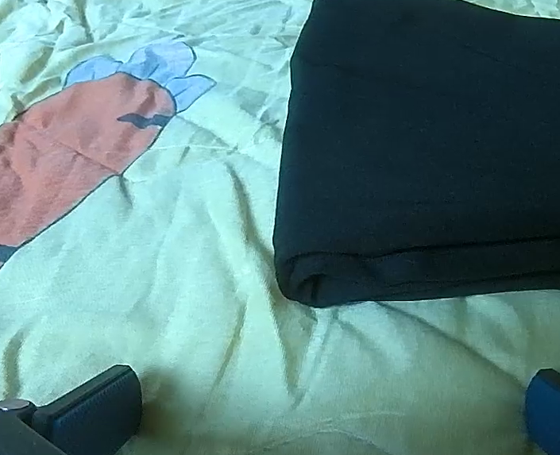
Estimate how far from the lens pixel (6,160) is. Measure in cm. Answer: 25.1 centimeters
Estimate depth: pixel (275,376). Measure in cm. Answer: 15.0 centimeters
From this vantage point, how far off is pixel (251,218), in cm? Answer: 20.5 centimeters
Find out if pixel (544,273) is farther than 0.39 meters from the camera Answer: No
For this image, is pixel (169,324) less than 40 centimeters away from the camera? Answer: Yes
